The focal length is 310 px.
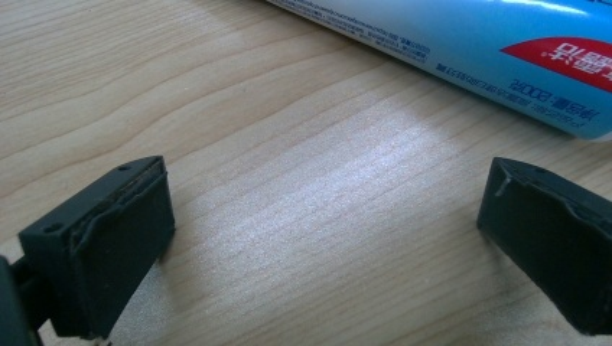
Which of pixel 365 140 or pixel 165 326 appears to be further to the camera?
pixel 365 140

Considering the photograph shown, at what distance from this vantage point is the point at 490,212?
7.1cm

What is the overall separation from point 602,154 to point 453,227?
63 millimetres

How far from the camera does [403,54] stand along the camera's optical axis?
0.112 metres

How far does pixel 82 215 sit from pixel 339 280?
6.7 centimetres

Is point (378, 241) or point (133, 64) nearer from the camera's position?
point (378, 241)

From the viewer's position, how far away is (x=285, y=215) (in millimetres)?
99

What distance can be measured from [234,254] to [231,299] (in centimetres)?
1.3

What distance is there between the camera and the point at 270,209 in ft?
0.328

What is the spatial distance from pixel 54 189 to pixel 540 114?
161mm

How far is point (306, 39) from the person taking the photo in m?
0.127

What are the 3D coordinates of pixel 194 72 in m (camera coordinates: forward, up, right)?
(0.119, 0.038, -0.042)

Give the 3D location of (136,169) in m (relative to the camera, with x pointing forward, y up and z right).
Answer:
(0.069, 0.001, -0.037)

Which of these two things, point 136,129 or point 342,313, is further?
point 136,129

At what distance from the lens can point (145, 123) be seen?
4.35 inches

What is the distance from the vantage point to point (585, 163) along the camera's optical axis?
0.109 m

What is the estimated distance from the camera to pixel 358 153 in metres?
0.108

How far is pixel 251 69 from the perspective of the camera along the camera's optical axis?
4.75 inches

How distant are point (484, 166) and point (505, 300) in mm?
43

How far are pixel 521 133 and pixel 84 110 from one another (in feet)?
0.521

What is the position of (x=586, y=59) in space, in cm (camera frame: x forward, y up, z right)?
(8.4, 3.1, 7.7)
